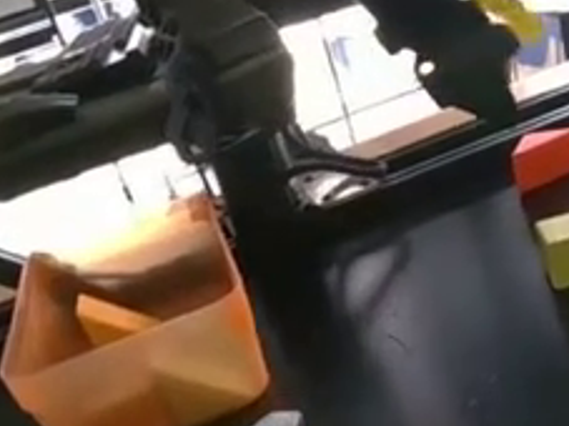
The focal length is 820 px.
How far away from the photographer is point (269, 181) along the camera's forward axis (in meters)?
0.589

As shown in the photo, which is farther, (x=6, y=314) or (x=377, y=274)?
(x=6, y=314)

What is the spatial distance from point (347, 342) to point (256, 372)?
0.060m

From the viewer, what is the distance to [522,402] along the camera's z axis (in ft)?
1.198

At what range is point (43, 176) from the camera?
3.270 ft

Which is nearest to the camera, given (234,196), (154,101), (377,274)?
(377,274)

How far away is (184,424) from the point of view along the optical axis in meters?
0.430

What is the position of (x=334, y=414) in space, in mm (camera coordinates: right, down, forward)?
(26, 103, 407)

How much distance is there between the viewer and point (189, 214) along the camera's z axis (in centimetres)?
58.4

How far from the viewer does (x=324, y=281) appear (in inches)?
21.61

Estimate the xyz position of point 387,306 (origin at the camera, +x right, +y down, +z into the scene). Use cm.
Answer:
(6.3, 5.7, 48.9)

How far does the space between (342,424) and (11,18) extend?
109.69 inches

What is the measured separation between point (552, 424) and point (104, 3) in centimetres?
273.8

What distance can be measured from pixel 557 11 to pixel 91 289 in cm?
227.2

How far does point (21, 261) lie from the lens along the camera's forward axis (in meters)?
0.599

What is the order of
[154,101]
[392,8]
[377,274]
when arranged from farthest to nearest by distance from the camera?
[154,101] → [377,274] → [392,8]

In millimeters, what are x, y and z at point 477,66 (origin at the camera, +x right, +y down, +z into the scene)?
(100, -74, 418)

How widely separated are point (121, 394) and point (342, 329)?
13.6 centimetres

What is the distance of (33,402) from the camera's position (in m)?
0.404

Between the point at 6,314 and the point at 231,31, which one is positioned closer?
the point at 231,31

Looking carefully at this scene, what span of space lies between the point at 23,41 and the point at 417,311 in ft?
8.990

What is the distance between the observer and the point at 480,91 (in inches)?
16.78

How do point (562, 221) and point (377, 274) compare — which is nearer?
point (562, 221)
